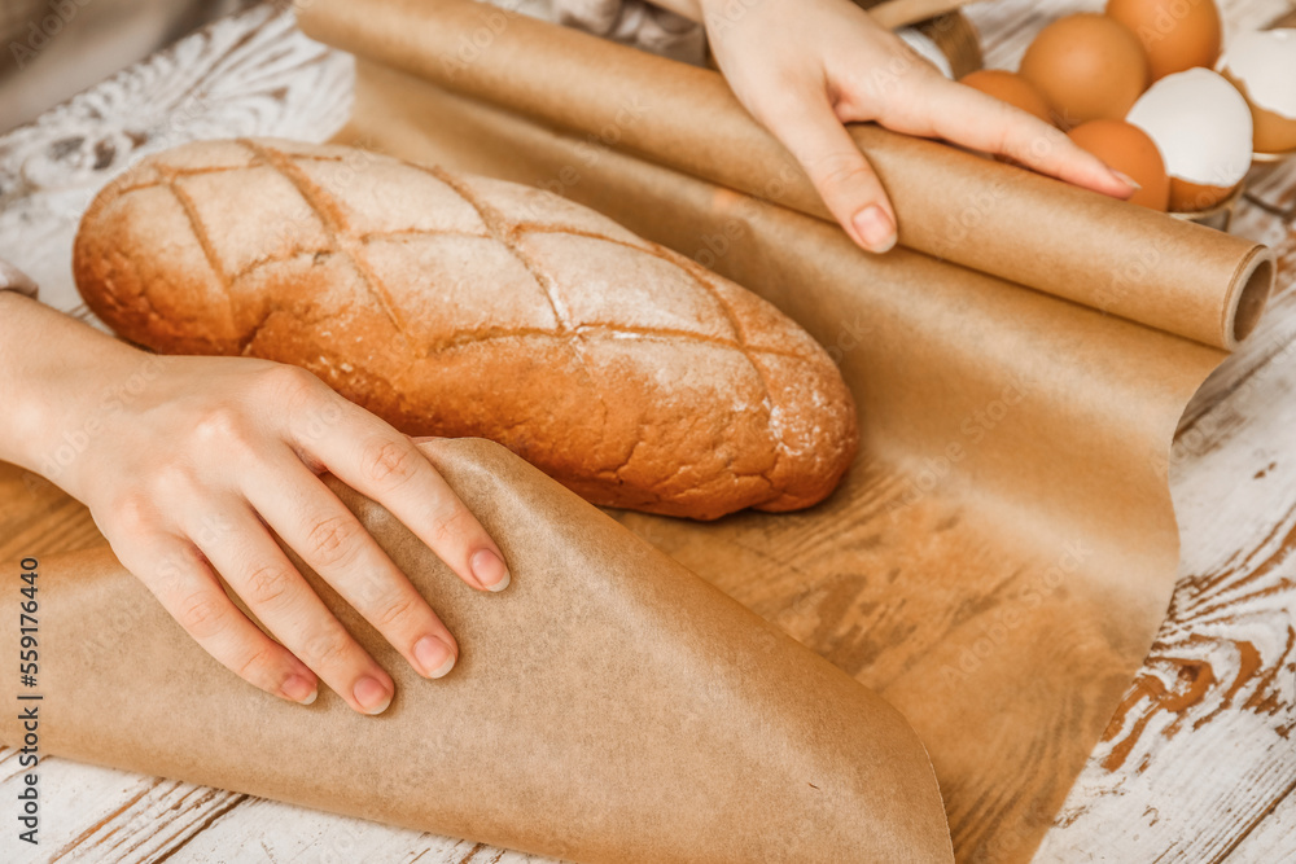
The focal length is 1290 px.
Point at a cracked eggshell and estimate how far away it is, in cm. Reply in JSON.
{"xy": [1198, 135], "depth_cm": 43.9}
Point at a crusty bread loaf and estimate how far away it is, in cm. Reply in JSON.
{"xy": [474, 321], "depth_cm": 40.5}
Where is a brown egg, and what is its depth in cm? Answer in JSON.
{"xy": [1086, 68], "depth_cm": 47.3}
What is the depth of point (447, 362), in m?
0.403
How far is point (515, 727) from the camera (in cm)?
32.3
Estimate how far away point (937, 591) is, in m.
0.406
